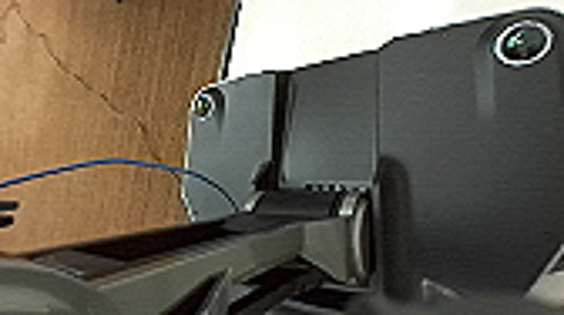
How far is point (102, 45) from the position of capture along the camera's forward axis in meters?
1.224

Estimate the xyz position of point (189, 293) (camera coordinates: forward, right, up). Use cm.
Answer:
(18.9, -5.7, -8.5)

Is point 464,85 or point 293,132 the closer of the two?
point 464,85

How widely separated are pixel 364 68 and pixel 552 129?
26.5 cm

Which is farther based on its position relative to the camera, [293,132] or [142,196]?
[142,196]

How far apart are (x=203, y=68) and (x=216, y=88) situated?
44.7cm

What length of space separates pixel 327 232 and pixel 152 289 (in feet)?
0.669

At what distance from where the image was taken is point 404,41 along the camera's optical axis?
43.9cm

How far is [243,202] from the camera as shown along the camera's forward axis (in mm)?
573

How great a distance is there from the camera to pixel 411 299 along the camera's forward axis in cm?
38.9

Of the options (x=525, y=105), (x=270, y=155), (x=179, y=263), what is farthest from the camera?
(x=270, y=155)

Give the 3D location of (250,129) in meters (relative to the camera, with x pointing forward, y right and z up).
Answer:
(0.593, -0.061, 0.056)

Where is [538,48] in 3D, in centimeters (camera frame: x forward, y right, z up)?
(35.3, 30.0, 12.7)

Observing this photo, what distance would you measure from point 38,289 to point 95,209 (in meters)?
1.276

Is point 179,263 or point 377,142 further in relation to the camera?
point 377,142

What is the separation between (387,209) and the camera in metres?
0.406

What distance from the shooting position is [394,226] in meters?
0.402

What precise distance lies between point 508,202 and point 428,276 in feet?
0.440

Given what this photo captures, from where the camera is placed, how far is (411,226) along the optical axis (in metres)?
0.399

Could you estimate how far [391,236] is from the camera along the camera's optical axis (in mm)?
401

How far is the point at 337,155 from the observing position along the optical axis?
20.26 inches

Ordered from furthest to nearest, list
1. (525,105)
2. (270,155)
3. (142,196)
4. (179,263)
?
(142,196) > (270,155) > (525,105) > (179,263)

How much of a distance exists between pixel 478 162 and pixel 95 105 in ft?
4.339
